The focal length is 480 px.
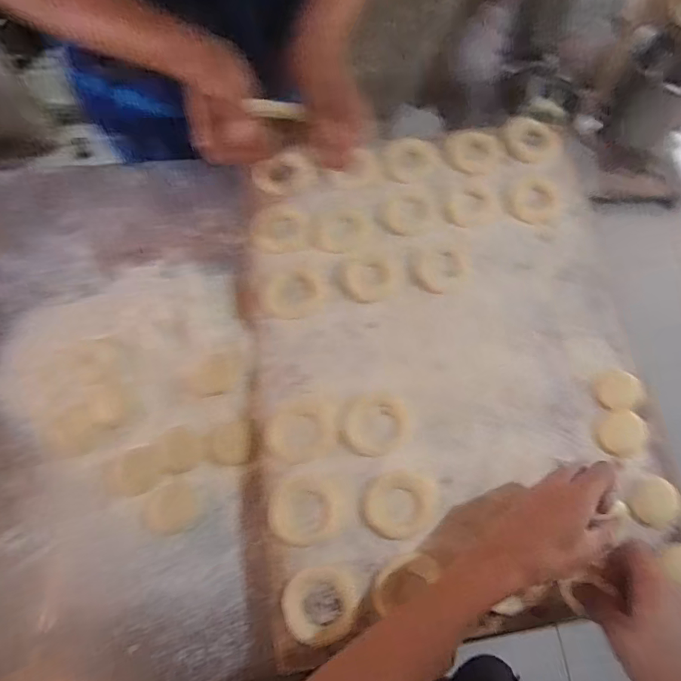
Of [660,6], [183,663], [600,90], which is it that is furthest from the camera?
[600,90]

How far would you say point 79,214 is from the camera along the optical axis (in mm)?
683

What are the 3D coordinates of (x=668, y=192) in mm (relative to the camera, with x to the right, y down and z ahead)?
(1253, -562, 1730)

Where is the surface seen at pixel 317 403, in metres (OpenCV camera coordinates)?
(-0.021, 0.068, 0.500)

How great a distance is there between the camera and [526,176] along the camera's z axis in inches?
23.92

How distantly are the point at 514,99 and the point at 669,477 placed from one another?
62.73 inches

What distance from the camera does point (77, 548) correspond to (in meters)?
0.497

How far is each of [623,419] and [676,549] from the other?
13.5 centimetres

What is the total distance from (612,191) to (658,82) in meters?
0.407

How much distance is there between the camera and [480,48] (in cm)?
158.1

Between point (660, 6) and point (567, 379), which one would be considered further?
point (660, 6)

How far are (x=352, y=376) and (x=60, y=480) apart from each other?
31.7 cm

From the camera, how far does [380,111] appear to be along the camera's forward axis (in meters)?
1.905

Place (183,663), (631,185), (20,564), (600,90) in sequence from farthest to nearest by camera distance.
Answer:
(631,185) > (600,90) > (20,564) > (183,663)

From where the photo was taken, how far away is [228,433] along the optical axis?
0.534m

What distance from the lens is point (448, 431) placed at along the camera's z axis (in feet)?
1.555

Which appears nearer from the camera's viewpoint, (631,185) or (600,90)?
(600,90)

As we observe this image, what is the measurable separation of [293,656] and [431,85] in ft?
5.983

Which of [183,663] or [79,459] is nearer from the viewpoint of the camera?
[183,663]

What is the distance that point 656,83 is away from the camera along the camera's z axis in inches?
57.40

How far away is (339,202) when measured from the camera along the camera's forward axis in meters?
0.606

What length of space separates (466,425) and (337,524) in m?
0.163

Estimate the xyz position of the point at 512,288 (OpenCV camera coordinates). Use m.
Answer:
(0.200, -0.058, 0.537)
